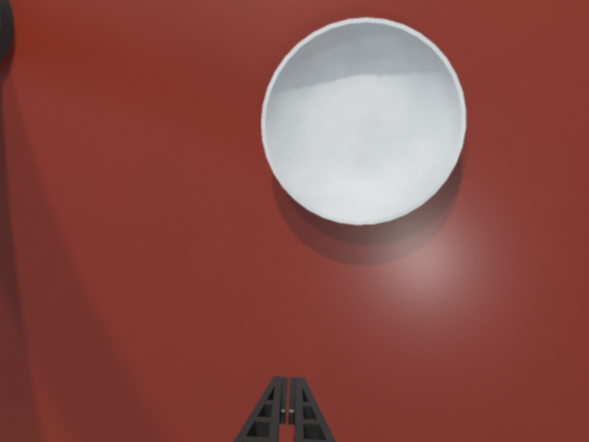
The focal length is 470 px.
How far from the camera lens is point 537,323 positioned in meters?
0.41

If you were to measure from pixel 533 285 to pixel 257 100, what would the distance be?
0.28 metres

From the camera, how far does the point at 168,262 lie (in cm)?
44.2

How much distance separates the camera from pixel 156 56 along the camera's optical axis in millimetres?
405

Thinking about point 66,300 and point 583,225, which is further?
point 66,300

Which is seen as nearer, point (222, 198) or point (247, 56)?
point (247, 56)

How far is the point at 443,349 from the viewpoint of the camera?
0.43m

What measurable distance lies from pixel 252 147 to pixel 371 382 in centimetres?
24.3

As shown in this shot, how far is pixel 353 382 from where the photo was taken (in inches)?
17.54

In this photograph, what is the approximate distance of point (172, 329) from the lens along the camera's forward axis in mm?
455

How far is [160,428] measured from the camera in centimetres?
47.9

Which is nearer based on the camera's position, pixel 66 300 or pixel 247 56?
pixel 247 56

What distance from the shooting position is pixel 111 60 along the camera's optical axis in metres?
0.41

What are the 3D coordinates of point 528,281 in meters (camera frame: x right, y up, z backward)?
(0.201, -0.052, -0.409)

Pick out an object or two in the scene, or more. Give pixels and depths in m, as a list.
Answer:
- bowl [363, 121]: 0.393 m

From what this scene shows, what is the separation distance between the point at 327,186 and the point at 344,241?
0.177 ft

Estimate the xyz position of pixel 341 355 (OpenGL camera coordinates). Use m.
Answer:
(0.044, -0.126, -0.441)

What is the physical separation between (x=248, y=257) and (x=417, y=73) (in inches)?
8.31
